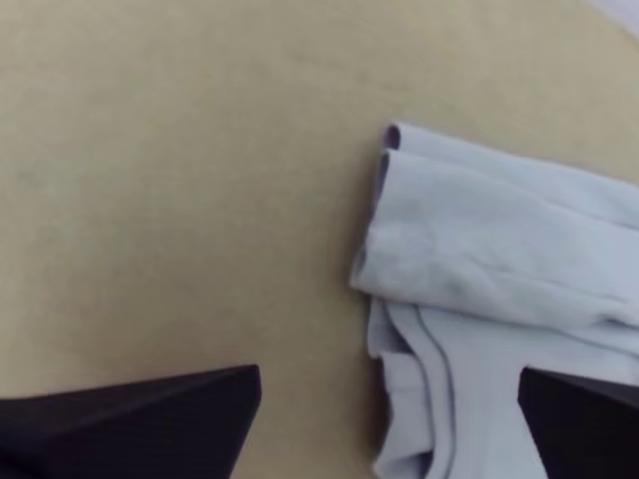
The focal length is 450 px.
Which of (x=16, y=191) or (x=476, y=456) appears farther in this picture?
(x=476, y=456)

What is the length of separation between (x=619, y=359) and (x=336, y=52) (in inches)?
7.27

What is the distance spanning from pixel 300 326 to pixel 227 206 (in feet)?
0.15

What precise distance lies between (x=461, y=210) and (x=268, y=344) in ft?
0.26

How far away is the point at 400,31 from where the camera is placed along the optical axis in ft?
0.61

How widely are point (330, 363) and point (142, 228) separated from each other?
76 mm

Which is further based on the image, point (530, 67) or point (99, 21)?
point (530, 67)

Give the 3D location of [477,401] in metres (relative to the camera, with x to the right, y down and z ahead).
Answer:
(0.055, 0.057, 0.143)

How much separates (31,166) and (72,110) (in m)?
0.02

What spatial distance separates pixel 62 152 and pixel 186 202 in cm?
4.7

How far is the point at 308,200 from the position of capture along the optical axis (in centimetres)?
15.5

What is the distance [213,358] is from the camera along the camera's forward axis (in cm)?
13.3

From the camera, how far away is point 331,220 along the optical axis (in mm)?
157

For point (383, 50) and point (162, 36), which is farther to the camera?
point (383, 50)

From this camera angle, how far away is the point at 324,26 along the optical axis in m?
0.17

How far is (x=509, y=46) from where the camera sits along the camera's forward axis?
0.706ft

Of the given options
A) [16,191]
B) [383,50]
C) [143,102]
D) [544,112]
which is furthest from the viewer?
[544,112]

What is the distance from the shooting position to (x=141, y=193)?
0.440 feet

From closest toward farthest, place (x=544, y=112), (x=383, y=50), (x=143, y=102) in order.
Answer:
1. (x=143, y=102)
2. (x=383, y=50)
3. (x=544, y=112)

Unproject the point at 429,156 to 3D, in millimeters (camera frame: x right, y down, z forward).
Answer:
(38, -30, 152)

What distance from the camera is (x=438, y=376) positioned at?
0.462 ft

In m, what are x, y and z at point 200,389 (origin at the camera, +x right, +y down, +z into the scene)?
(-0.023, 0.028, 0.080)

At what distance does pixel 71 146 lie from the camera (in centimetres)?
12.8
